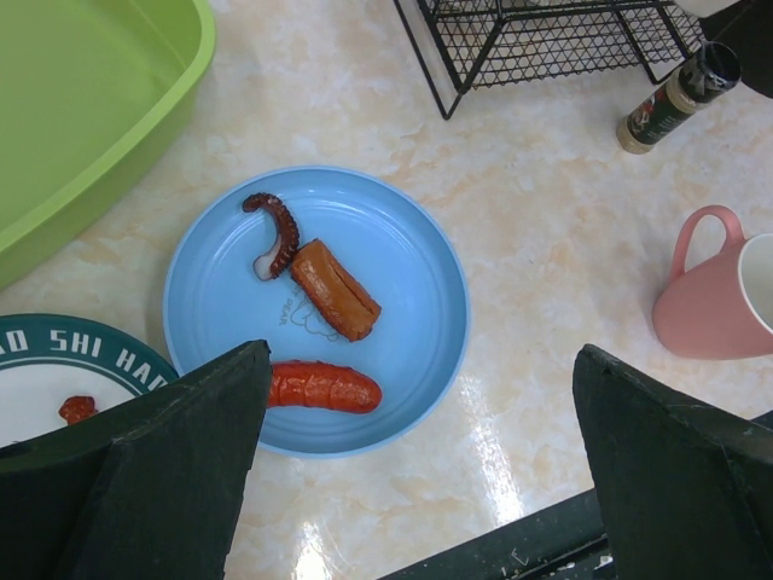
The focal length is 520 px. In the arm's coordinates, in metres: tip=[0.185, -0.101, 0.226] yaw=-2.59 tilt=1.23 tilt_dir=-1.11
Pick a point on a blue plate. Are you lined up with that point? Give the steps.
Blue plate: at (228, 308)
Going straight down, the gripper lands at: (337, 425)
Error right in the picture ≈ -0.076 m
Error up in the picture ≈ 0.074 m
Picture right, in the arm's axes = (cos(yaw), sin(yaw)) = (cos(-2.59), sin(-2.59)) = (-0.852, -0.524)
Picture up, in the arm's axes = (-sin(yaw), cos(yaw)) = (0.524, -0.852)
Move = error right · picture right + error up · picture up = -0.076 · (-0.852, -0.524) + 0.074 · (0.524, -0.852) = (0.104, -0.023) m
Goal = tip + move = (0.185, -0.101) + (0.104, -0.023) = (0.289, -0.124) m
Distance to move = √(0.104² + (-0.023)²) = 0.107 m
Lined up (within 0.02 m)? 0.107 ≥ 0.02, so no
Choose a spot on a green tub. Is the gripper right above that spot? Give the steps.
Green tub: at (47, 83)
Going straight down, the gripper lands at: (337, 425)
Error right in the picture ≈ -0.216 m
Error up in the picture ≈ 0.228 m
Picture right, in the arm's axes = (cos(yaw), sin(yaw)) = (cos(-2.59), sin(-2.59)) = (-0.852, -0.524)
Picture up, in the arm's axes = (-sin(yaw), cos(yaw)) = (0.524, -0.852)
Move = error right · picture right + error up · picture up = -0.216 · (-0.852, -0.524) + 0.228 · (0.524, -0.852) = (0.304, -0.081) m
Goal = tip + move = (0.185, -0.101) + (0.304, -0.081) = (0.489, -0.182) m
Distance to move = √(0.304² + (-0.081)²) = 0.315 m
Lined up (within 0.02 m)? 0.315 ≥ 0.02, so no
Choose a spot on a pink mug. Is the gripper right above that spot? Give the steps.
Pink mug: at (748, 307)
Going straight down, the gripper lands at: (337, 425)
Error right in the picture ≈ 0.252 m
Error up in the picture ≈ 0.072 m
Picture right, in the arm's axes = (cos(yaw), sin(yaw)) = (cos(-2.59), sin(-2.59)) = (-0.852, -0.524)
Picture up, in the arm's axes = (-sin(yaw), cos(yaw)) = (0.524, -0.852)
Move = error right · picture right + error up · picture up = 0.252 · (-0.852, -0.524) + 0.072 · (0.524, -0.852) = (-0.177, -0.193) m
Goal = tip + move = (0.185, -0.101) + (-0.177, -0.193) = (0.008, -0.294) m
Distance to move = √((-0.177)² + (-0.193)²) = 0.262 m
Lined up (within 0.02 m)? 0.262 ≥ 0.02, so no
